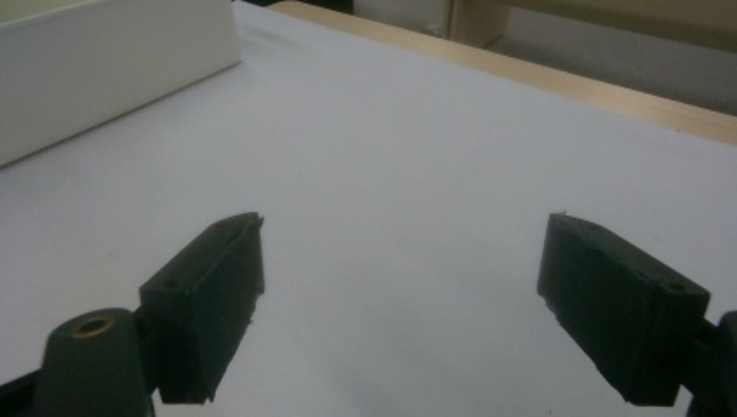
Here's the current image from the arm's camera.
distance camera to the spot at pixel (305, 174)	11.3in
depth at the spot at pixel (675, 174)	10.8in
estimated depth of the spot at pixel (537, 304)	8.1in
est. distance the spot at pixel (305, 174) to the spot at pixel (266, 252)	2.9in
distance from camera to the spot at pixel (40, 157)	12.3in
the spot at pixel (266, 252) camera distance	9.3in
the spot at pixel (200, 120) depth from viewpoint	13.5in
